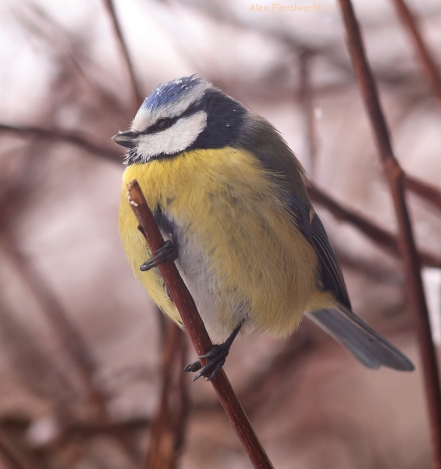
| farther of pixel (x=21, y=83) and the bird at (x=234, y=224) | pixel (x=21, y=83) |
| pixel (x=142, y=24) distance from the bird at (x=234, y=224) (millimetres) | 99 |
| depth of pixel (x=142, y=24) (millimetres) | 257 |
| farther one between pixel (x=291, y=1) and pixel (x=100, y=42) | pixel (x=100, y=42) |
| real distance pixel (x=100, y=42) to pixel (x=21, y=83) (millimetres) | 34 |
